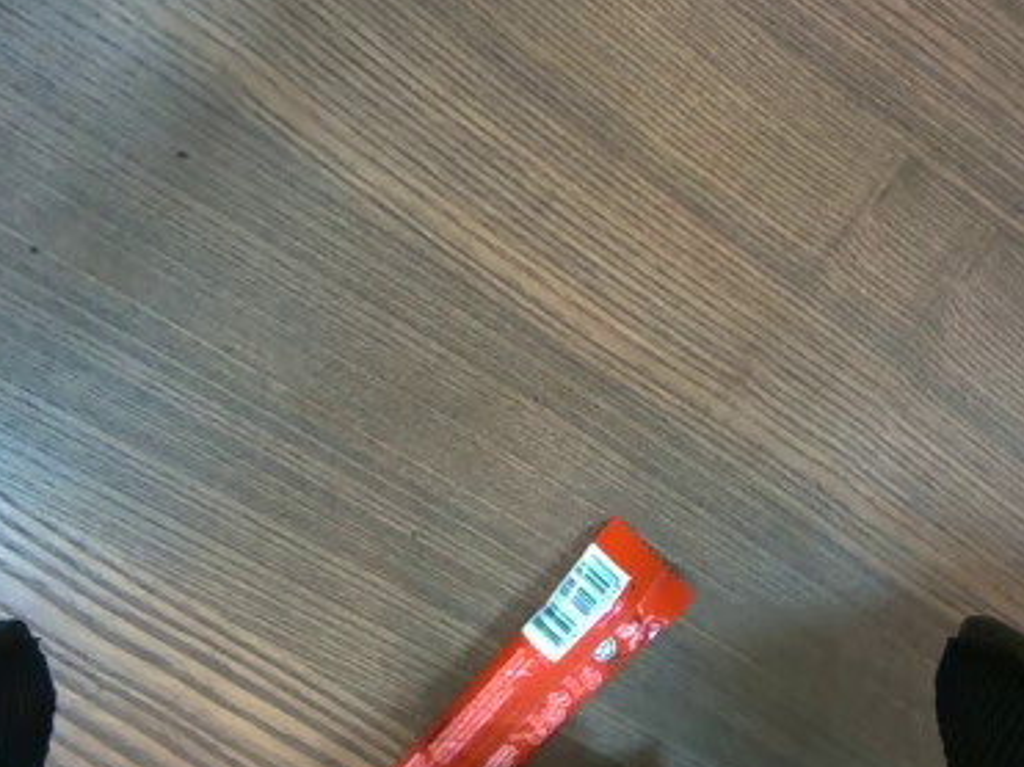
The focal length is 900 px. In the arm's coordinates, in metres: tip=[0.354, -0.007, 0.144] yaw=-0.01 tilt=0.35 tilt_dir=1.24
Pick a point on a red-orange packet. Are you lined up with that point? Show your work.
Red-orange packet: pixel (622, 594)
Spot straight below the gripper: (434, 403)
Gap right in the image ≈ 0.054 m
Gap up in the image ≈ -0.055 m
Image right, in the arm's axes = (cos(yaw), sin(yaw)) = (cos(-0.01), sin(-0.01)) = (1.000, -0.010)
Image up, in the arm's axes = (-sin(yaw), cos(yaw)) = (0.010, 1.000)
Move = gap right * image right + gap up * image up = 0.054 * (1.000, -0.010) + (-0.055) * (0.010, 1.000) = (0.053, -0.056) m
Target = tip + move = (0.354, -0.007) + (0.053, -0.056) = (0.407, -0.063) m
Length of the move = sqrt(0.053^2 + (-0.056)^2) = 0.077 m
Lined up (within 0.02 m)? 0.077 >= 0.02, so no
